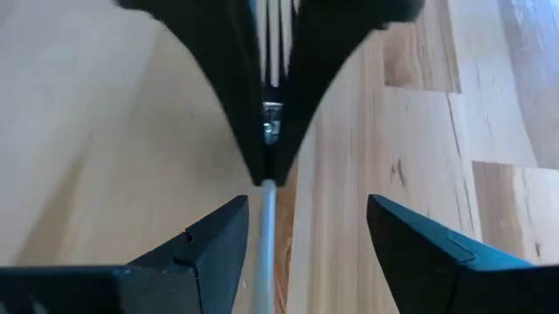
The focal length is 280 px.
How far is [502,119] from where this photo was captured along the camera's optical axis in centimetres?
15.0

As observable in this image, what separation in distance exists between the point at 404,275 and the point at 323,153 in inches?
2.81

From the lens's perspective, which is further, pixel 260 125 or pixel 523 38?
pixel 523 38

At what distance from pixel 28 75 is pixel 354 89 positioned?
0.175 m

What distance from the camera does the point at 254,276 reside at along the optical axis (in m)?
0.120

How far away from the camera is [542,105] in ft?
0.504

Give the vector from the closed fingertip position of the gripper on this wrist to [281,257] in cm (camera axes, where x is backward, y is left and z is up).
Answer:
(-1.4, 1.1, -2.5)

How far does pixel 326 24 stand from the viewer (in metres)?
0.074

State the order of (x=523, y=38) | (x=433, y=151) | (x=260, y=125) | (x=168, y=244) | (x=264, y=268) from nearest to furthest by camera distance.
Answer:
1. (x=168, y=244)
2. (x=260, y=125)
3. (x=264, y=268)
4. (x=433, y=151)
5. (x=523, y=38)

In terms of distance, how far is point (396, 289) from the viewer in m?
0.085

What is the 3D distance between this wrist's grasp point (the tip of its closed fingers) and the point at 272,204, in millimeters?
27

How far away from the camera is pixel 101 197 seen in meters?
0.129

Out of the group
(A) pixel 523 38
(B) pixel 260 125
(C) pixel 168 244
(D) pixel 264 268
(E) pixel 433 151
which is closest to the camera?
(C) pixel 168 244

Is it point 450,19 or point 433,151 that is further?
point 450,19

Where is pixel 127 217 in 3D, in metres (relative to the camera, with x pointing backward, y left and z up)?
(-0.127, 0.070, -0.027)

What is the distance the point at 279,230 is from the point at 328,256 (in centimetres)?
2.4

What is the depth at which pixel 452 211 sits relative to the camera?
0.434 feet

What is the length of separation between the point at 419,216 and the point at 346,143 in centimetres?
6.4

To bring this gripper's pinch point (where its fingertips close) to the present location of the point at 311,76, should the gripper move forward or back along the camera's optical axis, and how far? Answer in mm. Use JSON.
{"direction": "back", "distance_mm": 22}

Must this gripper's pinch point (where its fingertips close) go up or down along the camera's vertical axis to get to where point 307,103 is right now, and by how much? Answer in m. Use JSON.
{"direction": "up", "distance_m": 0.037}

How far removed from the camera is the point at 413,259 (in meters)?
0.075

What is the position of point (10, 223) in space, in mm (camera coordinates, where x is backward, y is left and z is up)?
(-124, 120, -29)

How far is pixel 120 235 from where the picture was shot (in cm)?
12.4

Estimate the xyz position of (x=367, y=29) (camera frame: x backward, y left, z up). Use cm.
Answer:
(-7.4, -2.2, 3.4)

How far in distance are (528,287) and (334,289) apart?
0.085m

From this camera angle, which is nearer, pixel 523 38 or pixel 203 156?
pixel 203 156

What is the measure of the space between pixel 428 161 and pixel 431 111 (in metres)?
0.029
